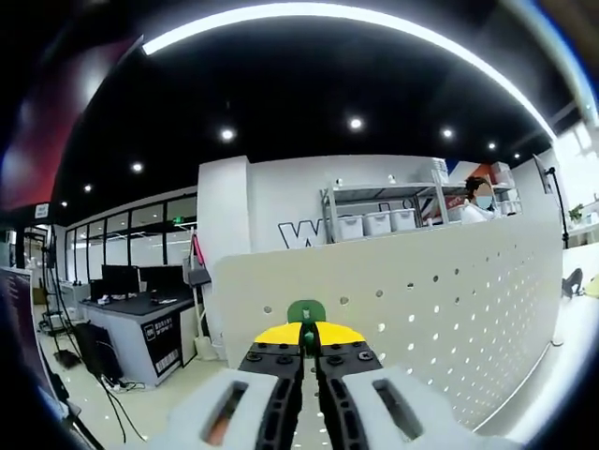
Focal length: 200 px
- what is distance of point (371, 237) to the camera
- 2.05 metres.
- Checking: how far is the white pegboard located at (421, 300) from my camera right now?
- 0.12 metres.
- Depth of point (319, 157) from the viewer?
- 2.80 metres.
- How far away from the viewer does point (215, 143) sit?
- 2.58 metres.
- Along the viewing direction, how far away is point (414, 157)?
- 2.92 metres.
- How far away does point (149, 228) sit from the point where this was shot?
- 2.96 metres.
